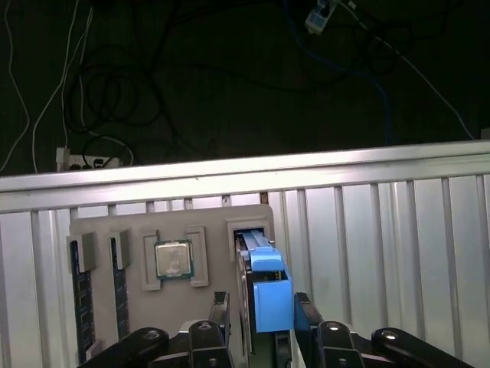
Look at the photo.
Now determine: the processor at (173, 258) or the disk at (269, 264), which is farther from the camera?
The processor
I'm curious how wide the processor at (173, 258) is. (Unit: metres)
0.035 metres
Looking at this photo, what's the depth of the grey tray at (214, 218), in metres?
0.311 metres
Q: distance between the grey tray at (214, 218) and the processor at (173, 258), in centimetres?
5.6 centimetres
